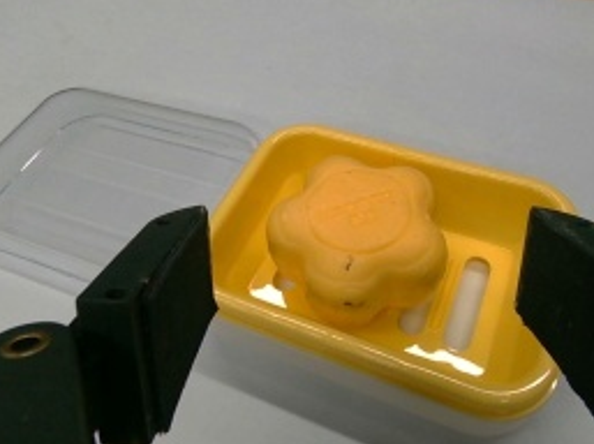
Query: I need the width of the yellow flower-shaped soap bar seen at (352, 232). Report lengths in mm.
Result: roughly 56 millimeters
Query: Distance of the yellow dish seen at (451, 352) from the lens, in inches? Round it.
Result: roughly 7 inches
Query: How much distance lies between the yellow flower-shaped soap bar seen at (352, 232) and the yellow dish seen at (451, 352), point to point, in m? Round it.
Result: roughly 0.06 meters
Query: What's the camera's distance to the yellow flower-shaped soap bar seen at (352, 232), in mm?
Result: roughly 168 millimeters
